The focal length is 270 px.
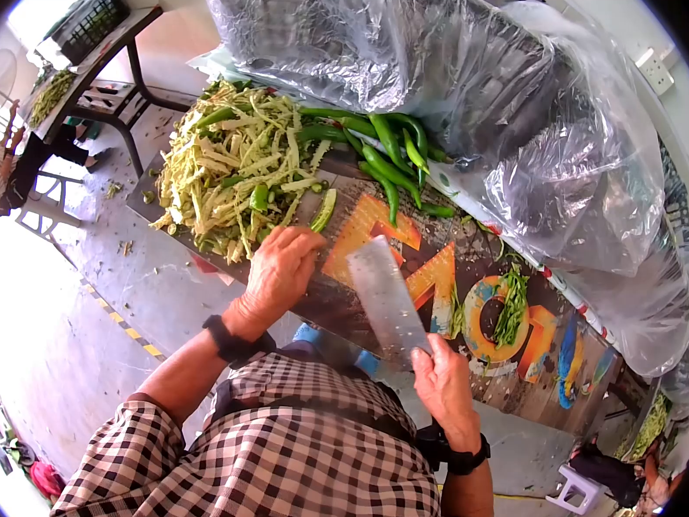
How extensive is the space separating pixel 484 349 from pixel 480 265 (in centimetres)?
13.6

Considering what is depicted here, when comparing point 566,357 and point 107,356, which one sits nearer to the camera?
point 566,357

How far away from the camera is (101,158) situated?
112.3 centimetres

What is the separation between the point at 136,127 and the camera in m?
1.197

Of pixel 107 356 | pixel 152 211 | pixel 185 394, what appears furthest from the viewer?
pixel 107 356

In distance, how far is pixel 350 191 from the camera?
39.9 cm

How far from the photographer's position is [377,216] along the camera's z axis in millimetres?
394

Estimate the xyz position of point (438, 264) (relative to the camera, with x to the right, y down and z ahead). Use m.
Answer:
(0.143, 0.008, 0.390)

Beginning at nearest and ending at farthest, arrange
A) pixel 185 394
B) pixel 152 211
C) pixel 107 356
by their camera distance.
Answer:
pixel 185 394 < pixel 152 211 < pixel 107 356

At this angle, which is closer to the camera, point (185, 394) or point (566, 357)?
point (185, 394)

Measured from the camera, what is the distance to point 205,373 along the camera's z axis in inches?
10.06

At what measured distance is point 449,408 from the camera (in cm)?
24.4

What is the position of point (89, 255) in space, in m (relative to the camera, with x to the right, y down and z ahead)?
(-1.508, -0.037, 1.043)

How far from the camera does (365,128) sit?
37.6cm

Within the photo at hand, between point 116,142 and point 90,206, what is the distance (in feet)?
1.516

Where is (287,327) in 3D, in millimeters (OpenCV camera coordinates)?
(-246, 300, 1125)

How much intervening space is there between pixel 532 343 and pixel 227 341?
1.628 ft

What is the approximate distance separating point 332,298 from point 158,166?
1.280 feet

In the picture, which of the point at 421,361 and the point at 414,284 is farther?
the point at 414,284

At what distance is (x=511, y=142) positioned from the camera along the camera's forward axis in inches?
11.63

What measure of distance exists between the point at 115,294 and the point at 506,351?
160.4cm

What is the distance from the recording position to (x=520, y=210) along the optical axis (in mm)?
305

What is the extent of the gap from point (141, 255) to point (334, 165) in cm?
120.9
